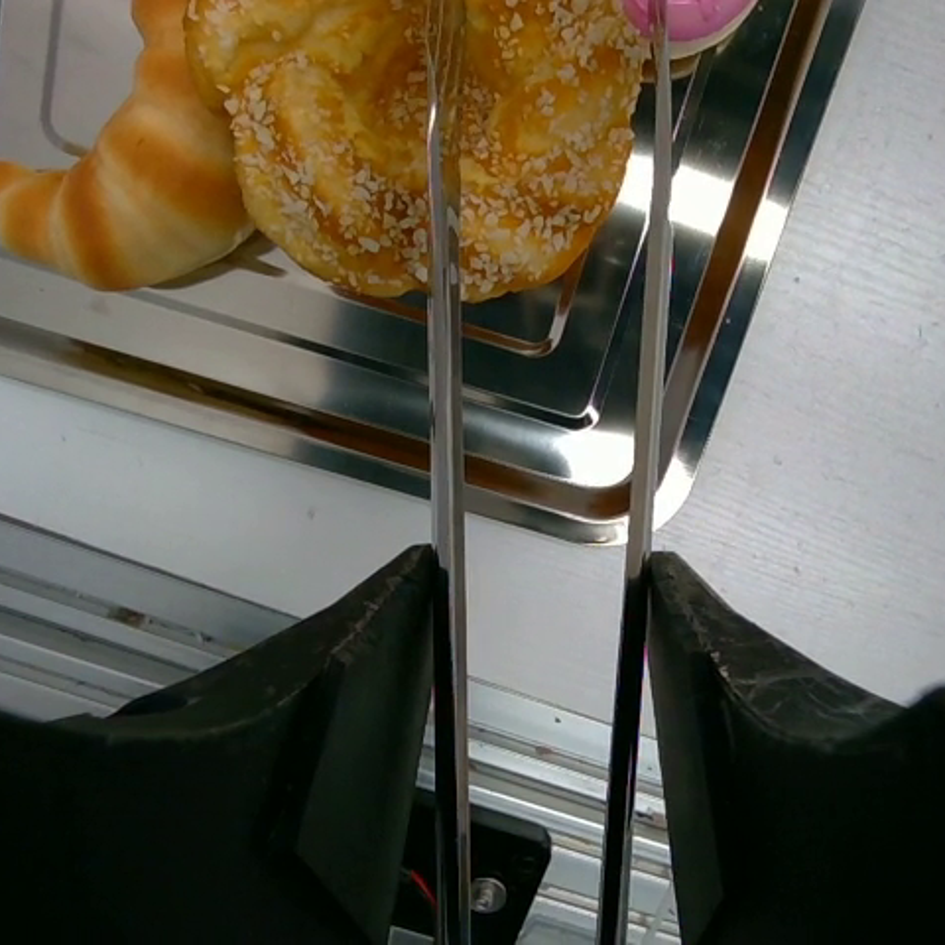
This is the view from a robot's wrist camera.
<question>Which way does the pink doughnut at <692, 30> slide in the picture if it's pulled away from the golden curved croissant at <144, 211>, right or left? Format: JSON</question>
<answer>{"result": "right"}</answer>
<question>Taking leftward in the camera view as positive, is the sideways position of the golden curved croissant at <144, 211> minus that of the gripper positive or negative? Format: JSON</question>
<answer>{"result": "positive"}</answer>
